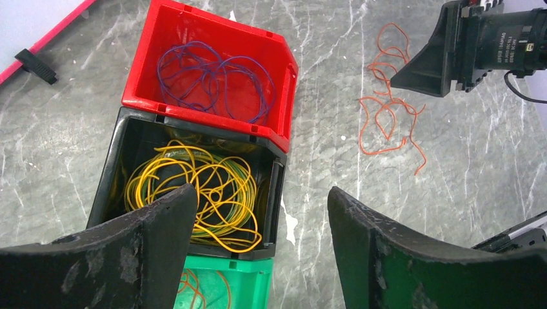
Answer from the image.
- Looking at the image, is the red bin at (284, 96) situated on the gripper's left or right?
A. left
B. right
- B
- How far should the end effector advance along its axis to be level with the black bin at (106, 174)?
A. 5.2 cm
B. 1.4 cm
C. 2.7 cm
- A
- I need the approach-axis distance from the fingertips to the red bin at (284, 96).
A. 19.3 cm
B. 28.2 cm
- A
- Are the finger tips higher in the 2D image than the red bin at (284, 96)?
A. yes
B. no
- B
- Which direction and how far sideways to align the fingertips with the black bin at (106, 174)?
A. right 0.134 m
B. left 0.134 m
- B
